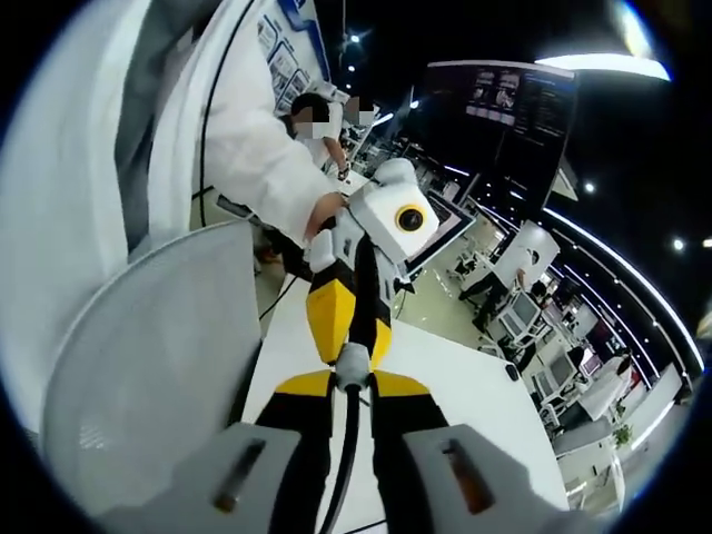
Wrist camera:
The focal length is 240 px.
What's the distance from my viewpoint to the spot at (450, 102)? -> The camera sees the spot at (450, 102) at a depth of 55.6 centimeters.
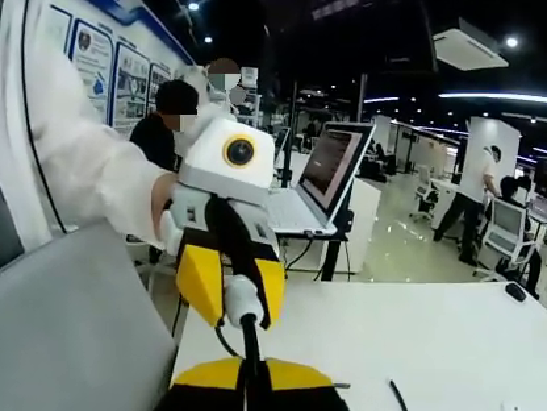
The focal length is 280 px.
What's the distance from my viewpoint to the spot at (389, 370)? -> The camera sees the spot at (389, 370) at a depth of 38.5 centimeters.
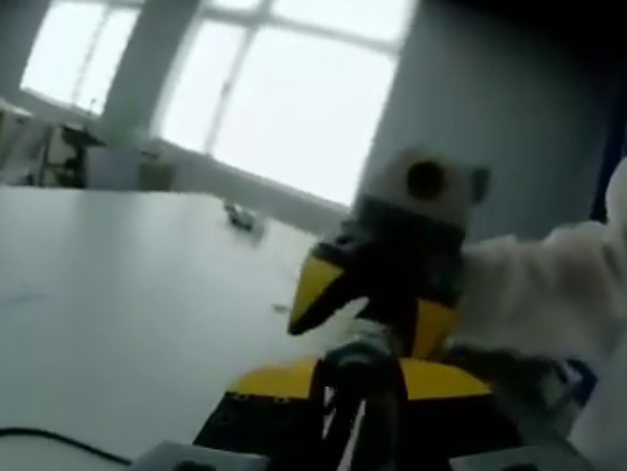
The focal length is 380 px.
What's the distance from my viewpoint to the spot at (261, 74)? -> The camera sees the spot at (261, 74) at a depth of 249.4 centimeters.
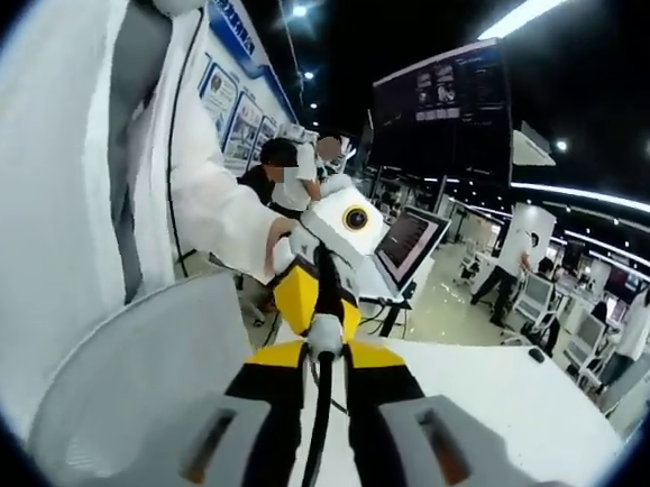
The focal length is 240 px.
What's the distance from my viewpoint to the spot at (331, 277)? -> The camera sees the spot at (331, 277) at a depth of 20.8 centimeters.
